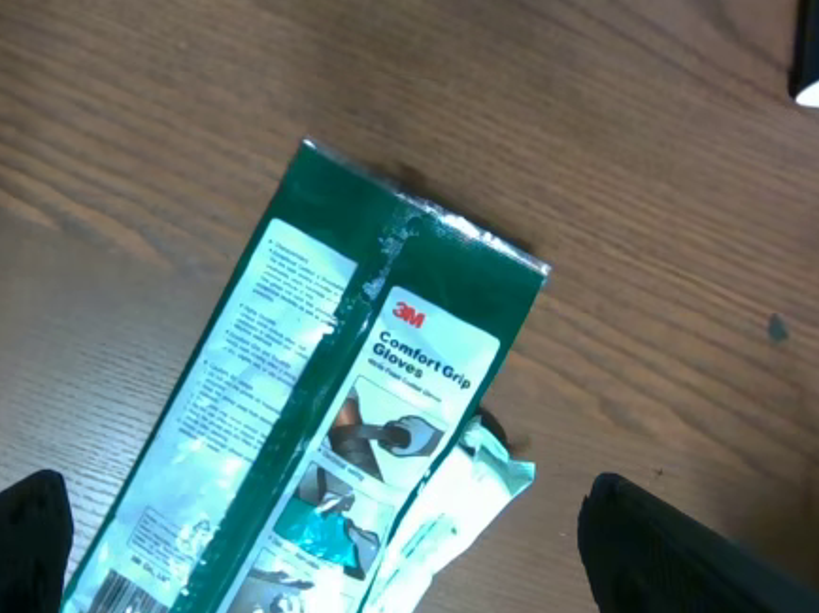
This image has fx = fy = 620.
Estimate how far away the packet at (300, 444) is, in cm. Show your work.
Real size ≈ 12.9 cm
Edges: (180, 381), (410, 502)
Size in the image = √((410 - 180)² + (502 - 381)²) = 260 px
Distance from the camera = focal length × real size / size in the image = 620 × 12.9 / 260 = 30.8 cm
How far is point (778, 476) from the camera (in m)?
0.344
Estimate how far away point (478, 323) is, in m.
0.300
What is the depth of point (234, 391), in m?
0.307
